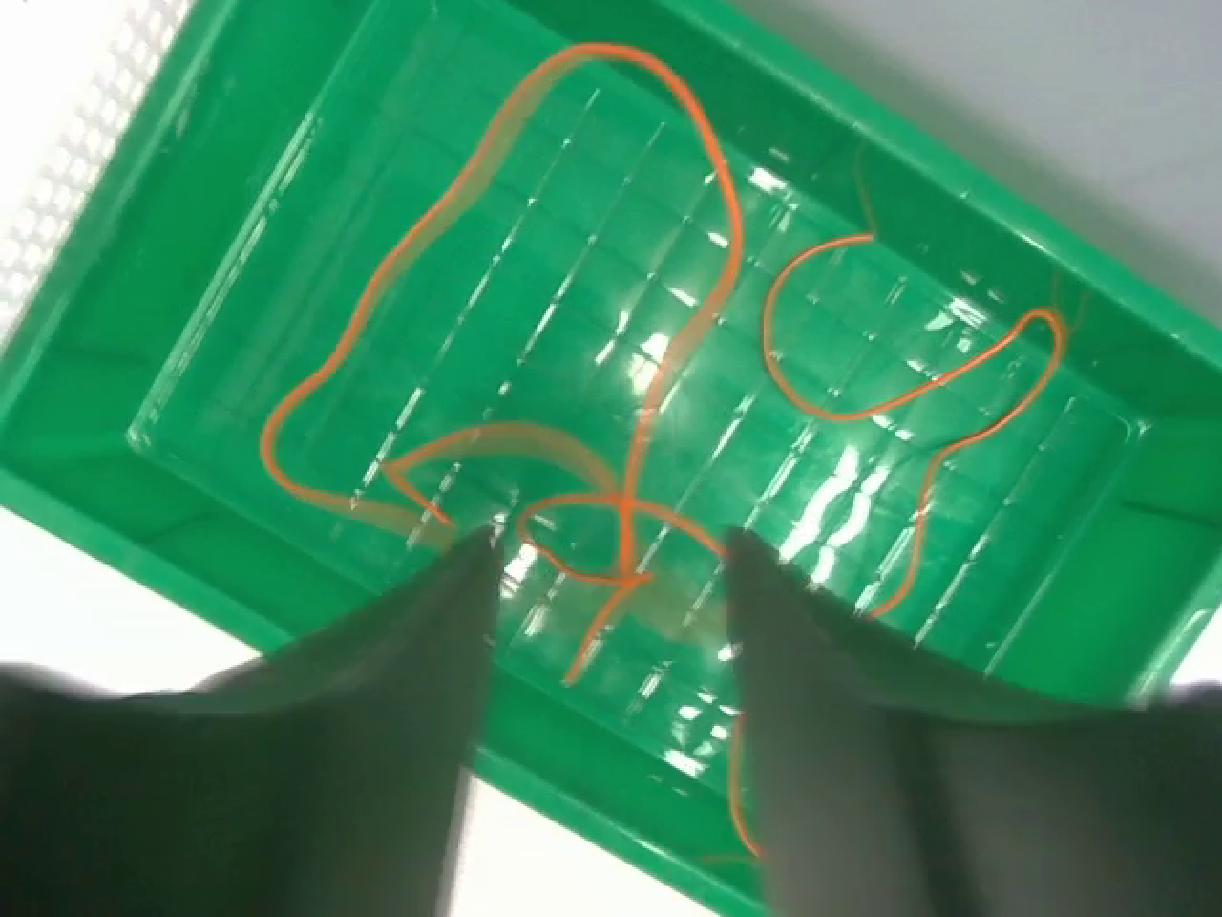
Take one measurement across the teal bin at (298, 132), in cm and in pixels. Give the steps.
Actual span ≈ 36.9 cm
Edges: (134, 122), (1133, 695)
Span in the image = √((1133 − 134)² + (695 − 122)²) = 1152 px
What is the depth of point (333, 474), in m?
0.294
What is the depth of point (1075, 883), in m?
0.060
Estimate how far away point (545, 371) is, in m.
0.294
